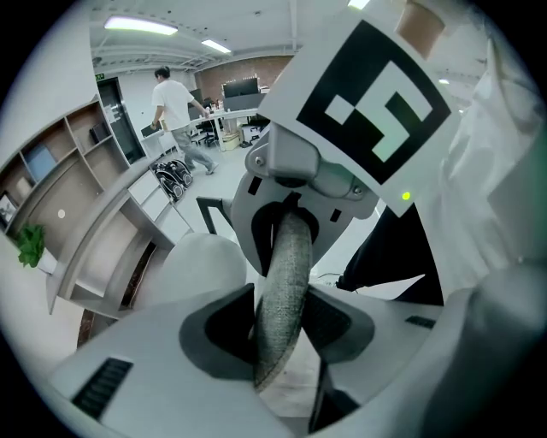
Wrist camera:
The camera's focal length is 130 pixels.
**Now find how far the spot at pixel (170, 214) is from the spot at pixel (217, 163). I need it in centimeters.**
142.1 cm

**For this image, determine the depth of the spot at pixel (156, 186). I need it in centimeters.**
63.5 cm

**From this vantage point, how far off is the spot at pixel (217, 163) (centimeters)?**
189.0 cm

**Find the distance between the spot at pixel (255, 103) and the camera. I need it in centimeters.**
162.4 cm

**What's the depth to the spot at pixel (324, 221) (centimeters)?**
11.5 cm

